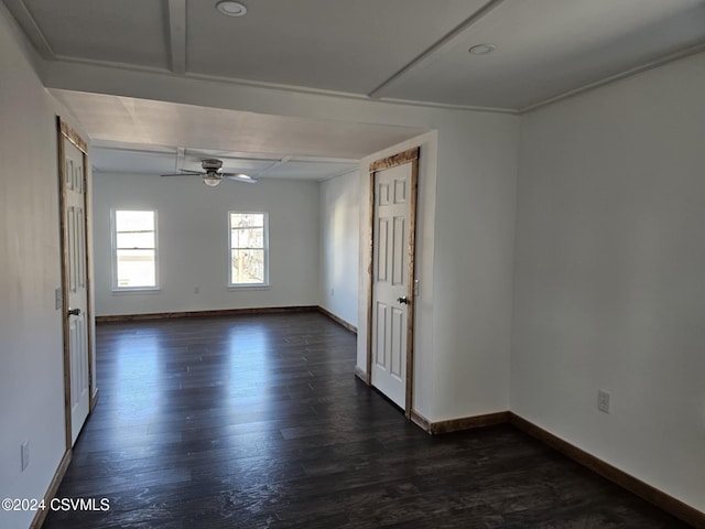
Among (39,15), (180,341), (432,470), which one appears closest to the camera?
(39,15)

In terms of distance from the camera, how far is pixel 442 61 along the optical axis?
2.39 metres

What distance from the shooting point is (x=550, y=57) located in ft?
7.70

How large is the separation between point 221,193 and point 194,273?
1470 millimetres

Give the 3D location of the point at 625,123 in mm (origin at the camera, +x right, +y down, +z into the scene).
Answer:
(1591, -820, 2666)

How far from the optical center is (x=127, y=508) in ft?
7.95

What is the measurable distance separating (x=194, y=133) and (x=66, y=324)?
1594mm

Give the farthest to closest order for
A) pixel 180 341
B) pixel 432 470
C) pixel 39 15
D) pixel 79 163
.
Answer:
pixel 180 341, pixel 79 163, pixel 432 470, pixel 39 15

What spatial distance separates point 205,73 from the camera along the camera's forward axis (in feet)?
8.59

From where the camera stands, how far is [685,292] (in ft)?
7.73

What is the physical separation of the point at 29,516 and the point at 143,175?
6.26m

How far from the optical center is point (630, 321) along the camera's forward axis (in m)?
2.64

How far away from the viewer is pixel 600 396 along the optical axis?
9.31ft

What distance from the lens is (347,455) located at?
3033mm

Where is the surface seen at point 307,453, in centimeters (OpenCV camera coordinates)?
(-30, 126, 305)

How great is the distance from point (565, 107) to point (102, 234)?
6.99 meters

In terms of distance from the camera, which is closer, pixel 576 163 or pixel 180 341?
pixel 576 163

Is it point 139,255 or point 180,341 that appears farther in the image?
point 139,255

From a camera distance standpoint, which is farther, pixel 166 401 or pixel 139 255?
pixel 139 255

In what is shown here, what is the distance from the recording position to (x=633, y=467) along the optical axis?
2.64 metres

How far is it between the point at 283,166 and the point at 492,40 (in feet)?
15.4

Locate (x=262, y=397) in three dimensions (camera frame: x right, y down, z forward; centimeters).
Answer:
(-80, 118, 406)

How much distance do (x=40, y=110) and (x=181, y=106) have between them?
2.32ft
